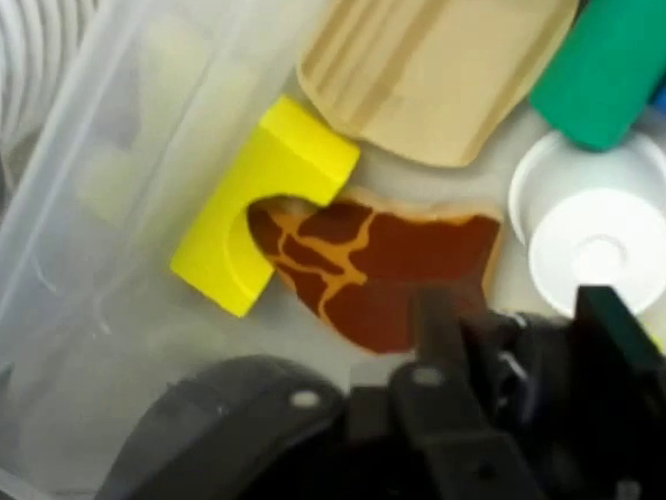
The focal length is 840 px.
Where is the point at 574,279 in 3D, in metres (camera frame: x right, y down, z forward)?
(0.065, 0.008, 0.225)

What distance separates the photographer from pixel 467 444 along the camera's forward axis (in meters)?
0.102

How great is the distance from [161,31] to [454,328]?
172 millimetres

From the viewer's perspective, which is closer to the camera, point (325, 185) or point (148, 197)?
point (325, 185)

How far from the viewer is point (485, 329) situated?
15.5cm

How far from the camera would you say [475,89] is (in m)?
0.245

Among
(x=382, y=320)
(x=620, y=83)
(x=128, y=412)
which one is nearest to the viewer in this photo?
(x=620, y=83)

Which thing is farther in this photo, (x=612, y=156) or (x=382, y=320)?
(x=382, y=320)

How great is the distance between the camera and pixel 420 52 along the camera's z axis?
9.63 inches

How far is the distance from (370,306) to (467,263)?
36 millimetres

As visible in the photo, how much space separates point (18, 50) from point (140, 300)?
13.8cm

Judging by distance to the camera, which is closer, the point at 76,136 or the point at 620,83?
the point at 620,83

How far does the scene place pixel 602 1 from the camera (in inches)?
8.72

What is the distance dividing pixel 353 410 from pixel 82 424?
10.44 inches

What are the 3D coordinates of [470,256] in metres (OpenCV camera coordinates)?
(0.043, 0.002, 0.262)

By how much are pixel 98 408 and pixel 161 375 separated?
0.037 metres

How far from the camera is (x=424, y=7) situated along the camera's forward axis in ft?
0.788

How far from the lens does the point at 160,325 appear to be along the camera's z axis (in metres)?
0.330

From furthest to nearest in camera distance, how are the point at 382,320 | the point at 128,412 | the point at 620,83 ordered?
the point at 128,412 > the point at 382,320 > the point at 620,83

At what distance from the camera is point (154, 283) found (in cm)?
32.1

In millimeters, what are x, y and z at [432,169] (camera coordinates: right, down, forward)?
(32, -26, 266)

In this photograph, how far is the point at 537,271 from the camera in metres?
0.227

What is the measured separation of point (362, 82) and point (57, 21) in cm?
8.6
